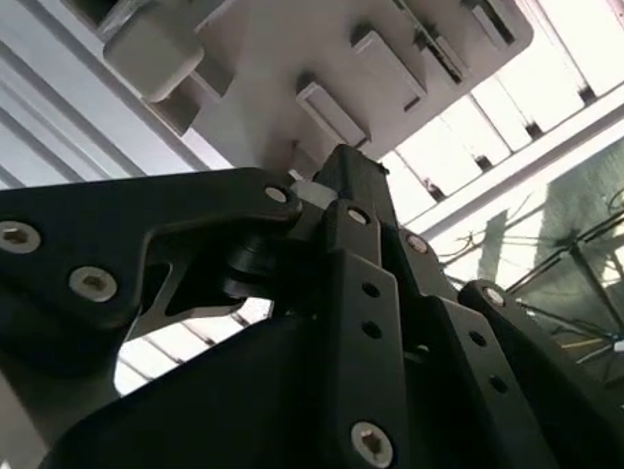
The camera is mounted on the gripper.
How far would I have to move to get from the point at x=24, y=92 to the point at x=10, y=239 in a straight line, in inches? Close to 13.5 inches.
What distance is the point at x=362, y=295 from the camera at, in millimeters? 94 millimeters.
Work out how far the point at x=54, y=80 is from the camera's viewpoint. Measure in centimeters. Estimated at 35.9 centimeters.
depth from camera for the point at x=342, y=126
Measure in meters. It's roughly 0.353 meters from the lens.
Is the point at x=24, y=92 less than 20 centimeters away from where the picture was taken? No
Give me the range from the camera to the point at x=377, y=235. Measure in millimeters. The depth is 122 millimeters.
